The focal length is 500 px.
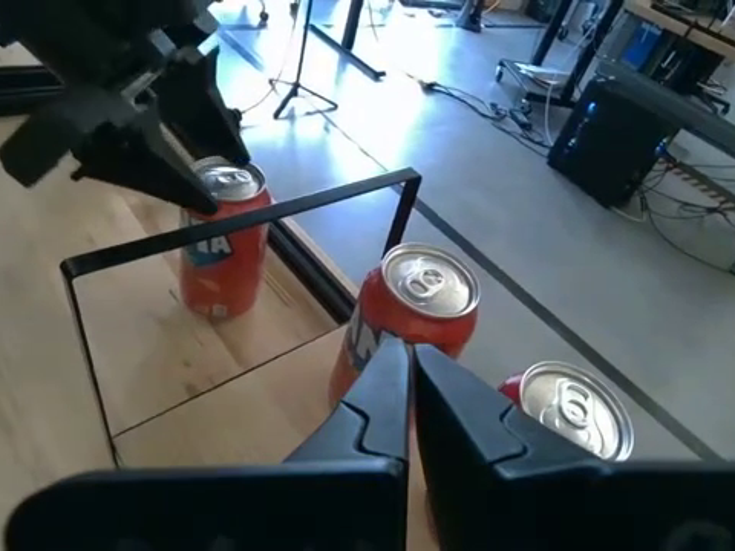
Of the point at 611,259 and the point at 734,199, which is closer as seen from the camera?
the point at 611,259

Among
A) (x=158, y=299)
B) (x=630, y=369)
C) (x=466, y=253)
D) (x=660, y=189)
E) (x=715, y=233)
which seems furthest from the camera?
(x=660, y=189)

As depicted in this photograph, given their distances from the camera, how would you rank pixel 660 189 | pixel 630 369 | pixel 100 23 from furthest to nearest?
1. pixel 660 189
2. pixel 630 369
3. pixel 100 23

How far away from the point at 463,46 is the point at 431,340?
4350mm

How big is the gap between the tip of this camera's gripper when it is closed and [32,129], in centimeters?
21.9

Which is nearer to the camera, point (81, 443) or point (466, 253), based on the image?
point (81, 443)

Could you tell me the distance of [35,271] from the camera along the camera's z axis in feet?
1.341

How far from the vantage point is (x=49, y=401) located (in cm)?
33.7

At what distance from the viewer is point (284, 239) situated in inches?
19.49

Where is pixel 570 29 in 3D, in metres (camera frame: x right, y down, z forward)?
(1.733, -2.098, 4.194)

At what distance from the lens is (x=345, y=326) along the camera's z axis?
39.0cm

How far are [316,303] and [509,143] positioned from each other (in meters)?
2.799

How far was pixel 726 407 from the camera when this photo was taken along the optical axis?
5.945 ft

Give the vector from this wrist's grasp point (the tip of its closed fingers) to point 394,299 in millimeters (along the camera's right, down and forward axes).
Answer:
(2, -7, 138)

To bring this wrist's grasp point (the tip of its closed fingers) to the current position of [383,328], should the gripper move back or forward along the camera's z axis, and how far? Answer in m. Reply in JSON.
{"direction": "forward", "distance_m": 0.143}

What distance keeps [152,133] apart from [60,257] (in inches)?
8.60

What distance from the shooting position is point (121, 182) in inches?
11.46

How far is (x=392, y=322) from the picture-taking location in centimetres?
24.8

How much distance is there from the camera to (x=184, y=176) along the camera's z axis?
293 mm

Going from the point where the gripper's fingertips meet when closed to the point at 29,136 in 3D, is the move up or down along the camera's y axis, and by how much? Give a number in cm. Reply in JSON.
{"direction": "up", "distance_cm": 8.2}

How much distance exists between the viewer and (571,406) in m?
0.222

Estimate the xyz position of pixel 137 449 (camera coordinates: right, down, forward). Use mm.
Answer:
(-133, 100, 286)

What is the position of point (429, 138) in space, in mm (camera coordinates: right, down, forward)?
(349, -766, 2777)

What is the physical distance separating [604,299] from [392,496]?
7.532 ft

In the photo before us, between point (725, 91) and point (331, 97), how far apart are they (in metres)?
2.442

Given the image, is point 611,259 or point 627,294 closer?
point 627,294

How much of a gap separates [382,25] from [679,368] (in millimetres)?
3371
